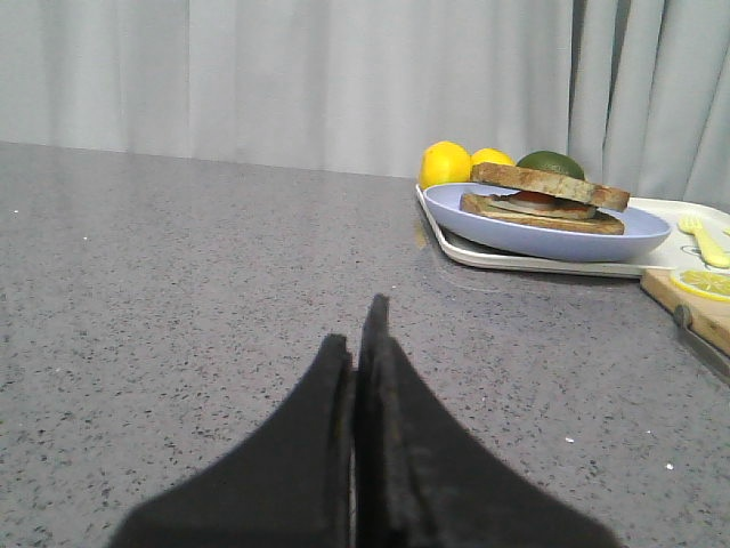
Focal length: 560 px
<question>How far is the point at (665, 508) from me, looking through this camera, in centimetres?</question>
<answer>23.2</answer>
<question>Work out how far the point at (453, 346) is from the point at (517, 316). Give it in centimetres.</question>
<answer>7.2</answer>
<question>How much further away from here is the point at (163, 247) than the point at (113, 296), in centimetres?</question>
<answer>9.1</answer>
